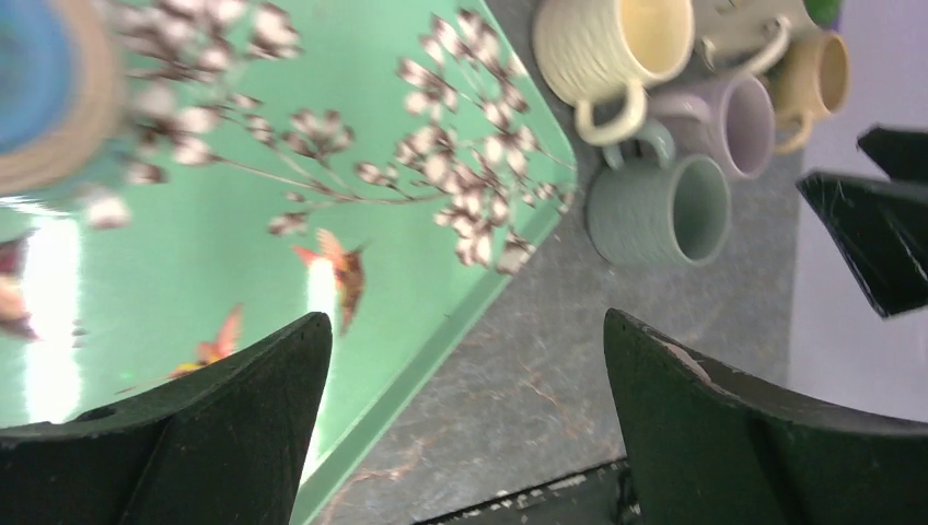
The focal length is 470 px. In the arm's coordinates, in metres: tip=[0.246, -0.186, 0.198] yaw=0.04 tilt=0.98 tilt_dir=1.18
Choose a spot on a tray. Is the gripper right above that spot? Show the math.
Tray: pixel (343, 185)
Spot straight below the gripper: (316, 287)
Error right in the picture ≈ 0.018 m
Error up in the picture ≈ 0.066 m
Picture right, in the arm's axes = (cos(yaw), sin(yaw)) = (cos(0.04), sin(0.04)) = (0.999, 0.040)
Picture up, in the arm's axes = (-sin(yaw), cos(yaw)) = (-0.040, 0.999)
Move = error right × picture right + error up × picture up = 0.018 × (0.999, 0.040) + 0.066 × (-0.040, 0.999) = (0.015, 0.067) m
New position = tip + move = (0.246, -0.186) + (0.015, 0.067) = (0.261, -0.119) m
Distance to move = √(0.015² + 0.067²) = 0.069 m
Lined up (within 0.02 m)? 0.069 ≥ 0.02, so no
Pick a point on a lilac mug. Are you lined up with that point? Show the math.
Lilac mug: pixel (714, 112)
Spot straight below the gripper: (316, 287)
Error right in the picture ≈ 0.317 m
Error up in the picture ≈ 0.142 m
Picture right, in the arm's axes = (cos(yaw), sin(yaw)) = (cos(0.04), sin(0.04)) = (0.999, 0.040)
Picture up, in the arm's axes = (-sin(yaw), cos(yaw)) = (-0.040, 0.999)
Move = error right × picture right + error up × picture up = 0.317 × (0.999, 0.040) + 0.142 × (-0.040, 0.999) = (0.311, 0.155) m
New position = tip + move = (0.246, -0.186) + (0.311, 0.155) = (0.557, -0.031) m
Distance to move = √(0.311² + 0.155²) = 0.347 m
Lined up (within 0.02 m)? 0.347 ≥ 0.02, so no
